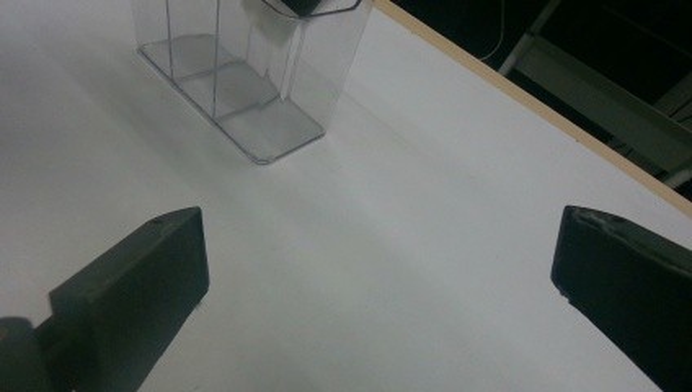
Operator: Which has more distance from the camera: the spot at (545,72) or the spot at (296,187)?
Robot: the spot at (545,72)
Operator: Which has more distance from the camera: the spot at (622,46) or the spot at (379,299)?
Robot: the spot at (622,46)
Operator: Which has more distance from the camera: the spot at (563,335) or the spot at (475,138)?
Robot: the spot at (475,138)
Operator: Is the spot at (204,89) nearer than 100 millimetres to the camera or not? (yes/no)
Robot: no
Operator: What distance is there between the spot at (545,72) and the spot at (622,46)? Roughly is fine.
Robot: 299 millimetres
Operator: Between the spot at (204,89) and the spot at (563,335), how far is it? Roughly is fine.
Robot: 240 millimetres
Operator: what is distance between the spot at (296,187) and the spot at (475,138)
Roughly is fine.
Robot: 167 millimetres
